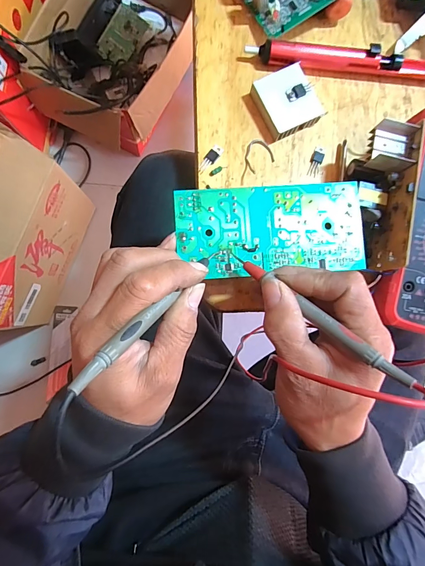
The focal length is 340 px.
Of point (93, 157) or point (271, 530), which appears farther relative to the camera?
point (93, 157)

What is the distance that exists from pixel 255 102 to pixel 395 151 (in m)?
0.133

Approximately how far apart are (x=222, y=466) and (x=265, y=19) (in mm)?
444

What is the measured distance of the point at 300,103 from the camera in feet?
0.995

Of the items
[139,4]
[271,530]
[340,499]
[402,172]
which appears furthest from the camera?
[139,4]

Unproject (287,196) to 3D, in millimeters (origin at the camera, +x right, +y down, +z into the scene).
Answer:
(60, -70, 270)

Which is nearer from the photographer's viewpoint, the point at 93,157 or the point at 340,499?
the point at 340,499

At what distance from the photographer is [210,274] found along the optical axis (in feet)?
0.872

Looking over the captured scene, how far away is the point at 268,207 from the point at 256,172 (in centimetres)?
6.3

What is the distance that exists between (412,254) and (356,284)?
10.5 cm

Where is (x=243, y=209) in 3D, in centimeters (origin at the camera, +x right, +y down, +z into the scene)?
(2.5, -5.8, 26.8)

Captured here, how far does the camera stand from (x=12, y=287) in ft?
1.938

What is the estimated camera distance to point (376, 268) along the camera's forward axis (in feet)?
0.946

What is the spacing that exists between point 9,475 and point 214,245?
0.210m

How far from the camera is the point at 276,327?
21.3 cm

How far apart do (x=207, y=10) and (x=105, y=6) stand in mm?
674

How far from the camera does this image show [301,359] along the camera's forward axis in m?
0.212

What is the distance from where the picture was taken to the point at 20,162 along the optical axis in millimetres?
519

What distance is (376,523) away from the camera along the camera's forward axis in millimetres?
236

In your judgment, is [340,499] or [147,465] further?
[147,465]

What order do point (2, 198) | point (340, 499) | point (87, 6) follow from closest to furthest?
point (340, 499), point (2, 198), point (87, 6)

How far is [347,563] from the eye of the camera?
0.795 ft

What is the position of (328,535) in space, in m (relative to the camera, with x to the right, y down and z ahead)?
(0.087, 0.188, 0.252)
